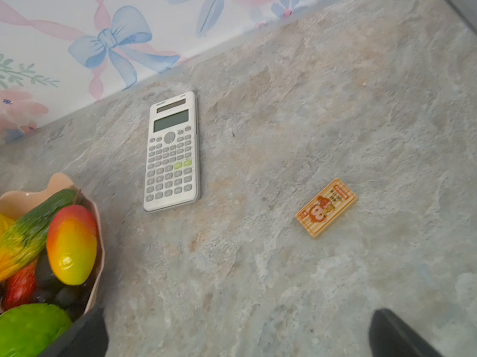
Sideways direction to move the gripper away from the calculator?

right

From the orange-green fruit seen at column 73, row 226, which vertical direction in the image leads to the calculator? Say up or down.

up

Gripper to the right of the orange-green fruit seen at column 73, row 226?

yes

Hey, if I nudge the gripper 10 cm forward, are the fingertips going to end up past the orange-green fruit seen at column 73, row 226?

no

